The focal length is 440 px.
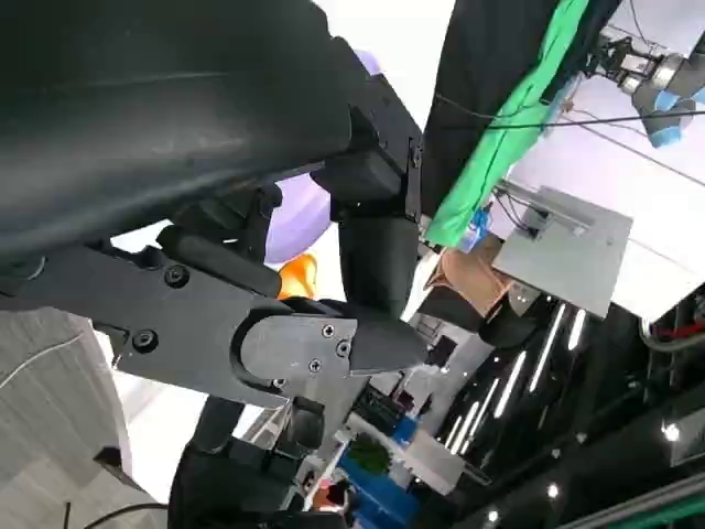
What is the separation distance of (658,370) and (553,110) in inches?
136.53

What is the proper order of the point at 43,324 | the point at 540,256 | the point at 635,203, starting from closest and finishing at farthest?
the point at 43,324 < the point at 540,256 < the point at 635,203

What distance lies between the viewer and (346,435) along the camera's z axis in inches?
242.76

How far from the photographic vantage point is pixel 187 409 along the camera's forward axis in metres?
0.458

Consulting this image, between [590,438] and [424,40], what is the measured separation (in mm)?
4715

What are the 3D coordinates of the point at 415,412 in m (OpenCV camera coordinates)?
(0.834, 2.127, 6.268)

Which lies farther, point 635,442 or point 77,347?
point 635,442

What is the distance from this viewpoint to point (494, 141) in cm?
83.3

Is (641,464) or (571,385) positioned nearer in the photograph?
(641,464)

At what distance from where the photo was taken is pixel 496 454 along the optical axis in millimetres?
5544

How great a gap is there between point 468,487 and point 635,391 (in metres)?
2.706

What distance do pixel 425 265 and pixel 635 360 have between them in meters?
4.323

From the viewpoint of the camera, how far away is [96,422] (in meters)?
1.498

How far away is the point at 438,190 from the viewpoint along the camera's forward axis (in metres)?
0.956

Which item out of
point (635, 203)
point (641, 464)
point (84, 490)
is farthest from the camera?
point (641, 464)

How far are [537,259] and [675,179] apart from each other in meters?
1.045

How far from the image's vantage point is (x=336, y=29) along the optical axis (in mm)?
339

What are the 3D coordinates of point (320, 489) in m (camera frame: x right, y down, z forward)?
(-0.343, 2.022, 3.885)

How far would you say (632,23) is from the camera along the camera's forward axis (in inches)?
64.51

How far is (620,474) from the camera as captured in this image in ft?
11.466

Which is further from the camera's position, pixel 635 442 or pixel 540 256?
pixel 635 442

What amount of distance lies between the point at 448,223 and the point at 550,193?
2.506 ft

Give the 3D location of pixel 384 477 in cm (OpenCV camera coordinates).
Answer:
(37.3, 294.6, 599.1)
